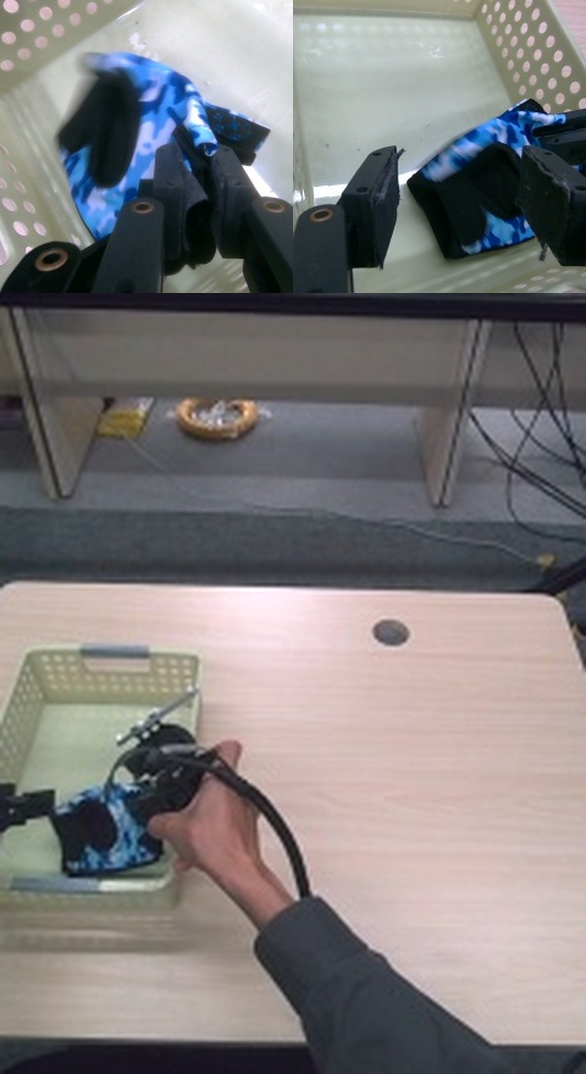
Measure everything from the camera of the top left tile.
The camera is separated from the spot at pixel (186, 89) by 8.8 centimetres.
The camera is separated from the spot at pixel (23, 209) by 15.8 centimetres.
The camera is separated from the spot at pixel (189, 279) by 14.5 centimetres.
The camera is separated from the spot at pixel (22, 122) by 20.5 centimetres.
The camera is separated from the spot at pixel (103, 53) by 21.0 centimetres.
